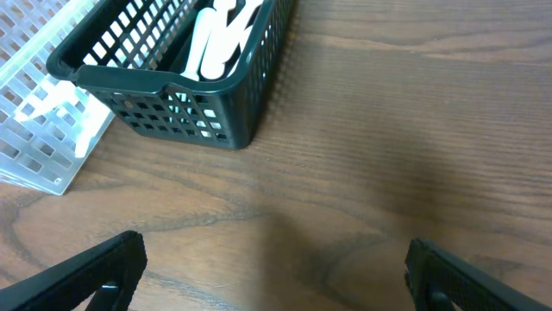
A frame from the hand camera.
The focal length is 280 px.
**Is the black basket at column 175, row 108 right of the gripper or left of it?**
The answer is left.

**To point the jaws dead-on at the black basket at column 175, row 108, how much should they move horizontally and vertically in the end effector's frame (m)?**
It's 0.064 metres left and 0.023 metres up in the gripper's frame.

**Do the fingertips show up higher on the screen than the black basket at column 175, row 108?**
No.

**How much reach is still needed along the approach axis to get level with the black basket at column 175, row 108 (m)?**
The black basket at column 175, row 108 is 0.103 metres ahead.

